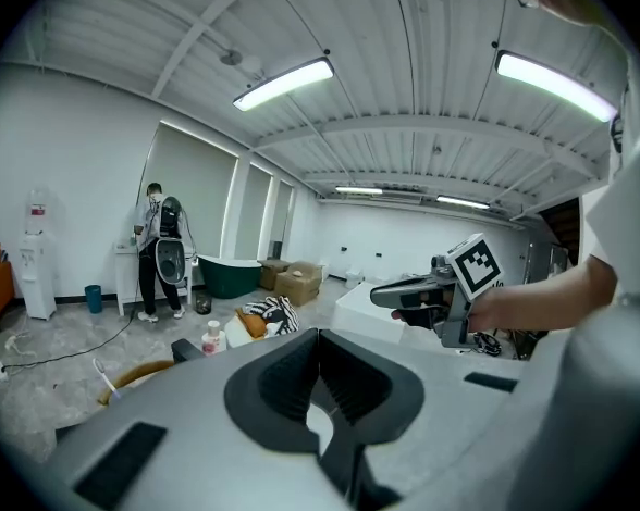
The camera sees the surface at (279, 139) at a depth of 2.30 m.
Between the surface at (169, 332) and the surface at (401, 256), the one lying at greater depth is the surface at (401, 256).
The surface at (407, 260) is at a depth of 4.30 m.
